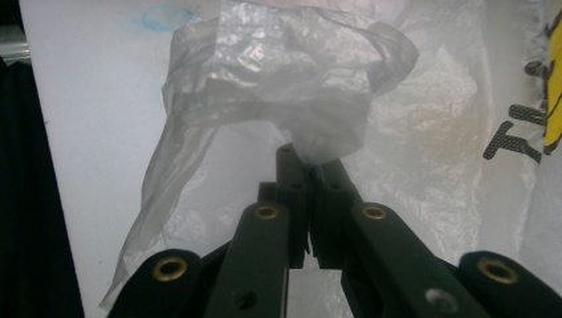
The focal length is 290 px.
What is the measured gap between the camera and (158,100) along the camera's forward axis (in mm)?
203

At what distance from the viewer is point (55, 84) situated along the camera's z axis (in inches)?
7.60

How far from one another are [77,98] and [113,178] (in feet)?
0.212

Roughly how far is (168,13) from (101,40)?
7.0 cm

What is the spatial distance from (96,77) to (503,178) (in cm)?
31.8

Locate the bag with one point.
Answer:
(292, 80)

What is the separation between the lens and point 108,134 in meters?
0.182

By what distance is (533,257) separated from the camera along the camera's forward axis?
0.197m

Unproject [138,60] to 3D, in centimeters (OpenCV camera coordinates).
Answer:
(-11.0, -7.6, 22.2)

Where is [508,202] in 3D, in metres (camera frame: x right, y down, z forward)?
(0.174, 0.033, 0.219)

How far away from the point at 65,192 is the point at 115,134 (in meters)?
0.044

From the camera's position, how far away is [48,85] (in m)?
0.192

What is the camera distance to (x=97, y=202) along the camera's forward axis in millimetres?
168

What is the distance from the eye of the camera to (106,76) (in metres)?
0.205

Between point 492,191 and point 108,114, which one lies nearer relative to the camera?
point 108,114

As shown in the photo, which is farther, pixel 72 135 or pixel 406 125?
pixel 406 125

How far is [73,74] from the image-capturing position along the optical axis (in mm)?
200

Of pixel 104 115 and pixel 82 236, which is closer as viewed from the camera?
pixel 82 236
